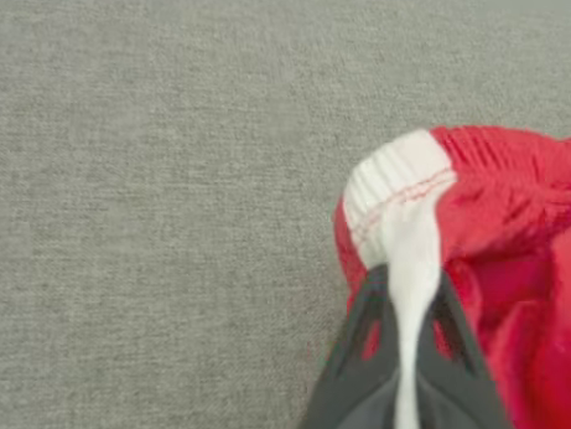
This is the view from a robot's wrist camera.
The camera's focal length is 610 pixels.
- How far is the spot at pixel (317, 29) from the spot at pixel (216, 308)? Give it in millimetres.
- 140 millimeters
- Camera-to-spot at pixel (317, 29) range? Give it in millimetres.
- 254 millimeters
- What's the distance from my viewpoint to the spot at pixel (358, 50)? Give it in millimetres.
- 248 millimeters
- please estimate depth for the spot at pixel (47, 171)
Give it in millimetres.
- 186 millimeters
- The spot at pixel (270, 423) is how far from the camera? Give it in millimetres.
- 145 millimeters
- What depth does the camera see the spot at pixel (216, 308) at? Give it in millimetres.
- 163 millimeters
- How far off is the spot at pixel (57, 175) from whoever took this picture? Give it in millimetres.
- 186 millimeters
- Report the depth value at the spot at pixel (245, 392). Give it in millimetres.
- 150 millimeters
